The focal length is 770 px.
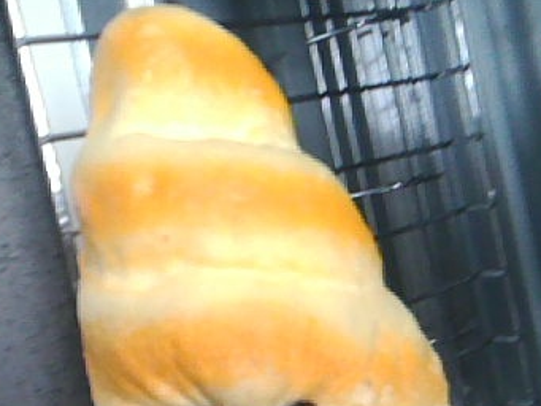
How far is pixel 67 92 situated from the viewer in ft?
0.767

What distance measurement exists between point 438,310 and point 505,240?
0.191 feet

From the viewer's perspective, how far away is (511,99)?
39.1 centimetres

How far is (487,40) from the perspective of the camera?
1.279 ft

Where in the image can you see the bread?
[230, 289]

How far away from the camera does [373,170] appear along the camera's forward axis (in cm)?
35.2

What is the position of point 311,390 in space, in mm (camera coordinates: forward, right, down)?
(114, 6, 28)

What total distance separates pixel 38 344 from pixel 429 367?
0.527ft

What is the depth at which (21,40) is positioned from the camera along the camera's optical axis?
23.0cm

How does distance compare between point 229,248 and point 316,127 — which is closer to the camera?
point 229,248

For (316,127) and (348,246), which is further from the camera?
(316,127)

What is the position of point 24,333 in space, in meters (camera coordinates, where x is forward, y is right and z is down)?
(0.252, -0.081, 0.043)

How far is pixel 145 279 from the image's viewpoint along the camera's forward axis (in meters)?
0.119

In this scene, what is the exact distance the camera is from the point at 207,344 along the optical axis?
0.360 ft

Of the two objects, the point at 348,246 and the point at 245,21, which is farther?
the point at 245,21

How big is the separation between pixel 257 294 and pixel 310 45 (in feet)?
0.765

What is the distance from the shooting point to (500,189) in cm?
39.4

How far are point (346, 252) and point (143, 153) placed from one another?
0.038 m
